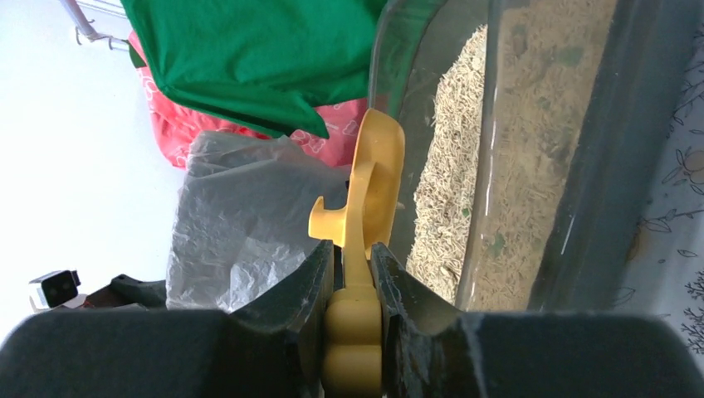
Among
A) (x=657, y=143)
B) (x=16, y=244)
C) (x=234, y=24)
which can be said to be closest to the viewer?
(x=657, y=143)

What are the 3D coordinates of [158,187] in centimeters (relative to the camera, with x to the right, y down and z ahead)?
(-48.8, -3.8, 88.3)

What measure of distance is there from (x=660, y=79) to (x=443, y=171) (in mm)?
217

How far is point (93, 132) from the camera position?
2.807 feet

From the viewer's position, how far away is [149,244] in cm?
87.0

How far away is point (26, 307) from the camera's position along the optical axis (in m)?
0.801

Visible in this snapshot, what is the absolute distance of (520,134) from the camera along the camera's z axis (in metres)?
0.251

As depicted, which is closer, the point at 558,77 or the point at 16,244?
the point at 558,77

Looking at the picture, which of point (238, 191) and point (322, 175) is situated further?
point (322, 175)

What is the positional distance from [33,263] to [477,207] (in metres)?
1.036

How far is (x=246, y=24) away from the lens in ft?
1.566

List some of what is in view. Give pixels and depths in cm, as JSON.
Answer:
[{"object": "grip", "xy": [353, 259], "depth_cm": 11.8}, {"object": "scoop", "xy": [378, 178], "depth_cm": 20.7}]

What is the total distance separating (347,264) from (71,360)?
0.275 ft

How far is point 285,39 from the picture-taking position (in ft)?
1.609

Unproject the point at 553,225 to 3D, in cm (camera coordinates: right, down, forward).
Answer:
(8.5, 0.9, 15.4)

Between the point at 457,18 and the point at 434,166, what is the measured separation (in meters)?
0.141

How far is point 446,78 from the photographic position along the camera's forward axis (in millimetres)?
364

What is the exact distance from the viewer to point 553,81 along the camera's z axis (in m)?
0.231
